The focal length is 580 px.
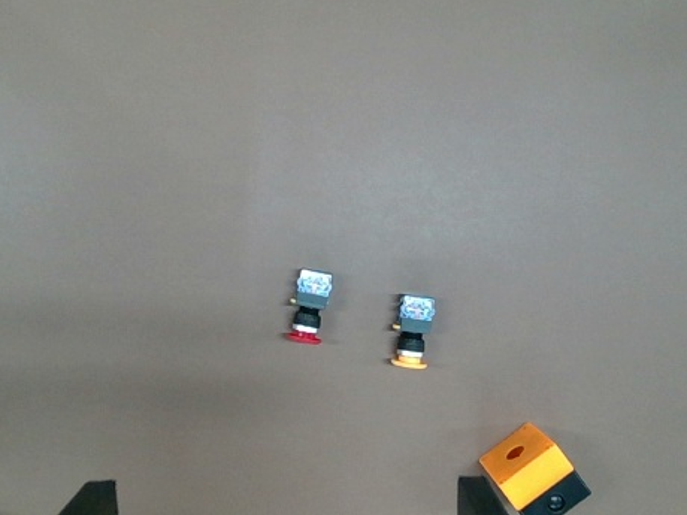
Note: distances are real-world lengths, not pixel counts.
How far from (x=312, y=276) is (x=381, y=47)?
258 mm

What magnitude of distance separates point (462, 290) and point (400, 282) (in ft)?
0.223

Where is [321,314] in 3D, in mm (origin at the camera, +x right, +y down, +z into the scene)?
(-24, 62, 632)

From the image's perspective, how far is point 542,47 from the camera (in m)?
0.637

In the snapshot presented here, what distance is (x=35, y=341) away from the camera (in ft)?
2.019

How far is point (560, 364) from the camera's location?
0.646 meters

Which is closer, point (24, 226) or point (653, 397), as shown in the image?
point (24, 226)

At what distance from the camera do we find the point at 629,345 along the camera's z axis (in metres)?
0.650

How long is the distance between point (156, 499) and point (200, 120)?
42.0 centimetres

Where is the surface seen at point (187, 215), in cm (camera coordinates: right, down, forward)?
(-16.9, -4.5, 62.2)

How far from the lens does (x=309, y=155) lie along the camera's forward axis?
62.7 centimetres

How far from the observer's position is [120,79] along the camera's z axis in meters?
0.614

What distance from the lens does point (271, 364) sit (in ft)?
2.067

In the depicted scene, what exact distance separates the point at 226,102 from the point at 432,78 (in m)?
0.223

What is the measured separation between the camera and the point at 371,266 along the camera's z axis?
633 millimetres

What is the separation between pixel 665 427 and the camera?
65.4 cm

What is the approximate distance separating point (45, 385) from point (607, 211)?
647 mm

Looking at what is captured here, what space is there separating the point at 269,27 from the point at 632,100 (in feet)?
1.319

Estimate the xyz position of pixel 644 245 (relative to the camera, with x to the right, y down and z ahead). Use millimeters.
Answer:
(333, -13, 648)
